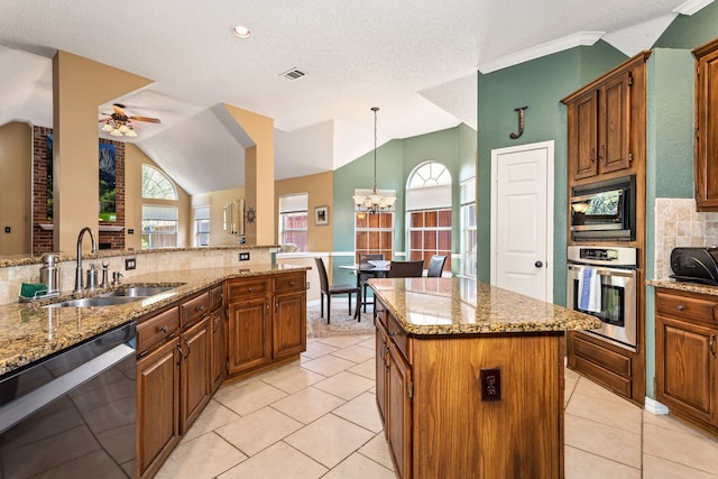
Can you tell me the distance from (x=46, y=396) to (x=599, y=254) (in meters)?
3.26

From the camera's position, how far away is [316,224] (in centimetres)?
714

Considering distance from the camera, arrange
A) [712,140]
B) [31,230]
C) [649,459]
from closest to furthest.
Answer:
1. [649,459]
2. [712,140]
3. [31,230]

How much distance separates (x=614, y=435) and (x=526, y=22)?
2955 millimetres

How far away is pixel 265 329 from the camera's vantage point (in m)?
3.07

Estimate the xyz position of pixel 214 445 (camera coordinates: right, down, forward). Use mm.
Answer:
(-792, 1134, 2043)

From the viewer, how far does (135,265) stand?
2.75 m

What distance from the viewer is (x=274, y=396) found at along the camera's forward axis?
2688mm

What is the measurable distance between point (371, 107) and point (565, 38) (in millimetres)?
2396

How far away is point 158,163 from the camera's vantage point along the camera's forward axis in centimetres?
849

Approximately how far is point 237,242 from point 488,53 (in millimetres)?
6343

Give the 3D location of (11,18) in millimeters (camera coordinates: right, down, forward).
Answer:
(-2583, -1644, 2766)

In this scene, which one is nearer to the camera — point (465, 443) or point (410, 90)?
point (465, 443)

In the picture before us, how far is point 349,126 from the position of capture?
5.91m

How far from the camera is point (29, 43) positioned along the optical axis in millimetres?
3090

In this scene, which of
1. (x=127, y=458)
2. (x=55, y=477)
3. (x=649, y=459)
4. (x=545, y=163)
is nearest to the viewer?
(x=55, y=477)

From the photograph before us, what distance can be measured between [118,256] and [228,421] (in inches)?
52.9

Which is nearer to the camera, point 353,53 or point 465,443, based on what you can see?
point 465,443

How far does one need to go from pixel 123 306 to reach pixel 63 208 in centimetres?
227

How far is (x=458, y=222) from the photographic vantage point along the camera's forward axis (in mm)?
6234

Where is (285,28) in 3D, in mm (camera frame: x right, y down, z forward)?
(-587, -1686, 2973)

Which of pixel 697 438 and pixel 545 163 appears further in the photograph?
pixel 545 163

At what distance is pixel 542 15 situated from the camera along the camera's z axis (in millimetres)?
2838
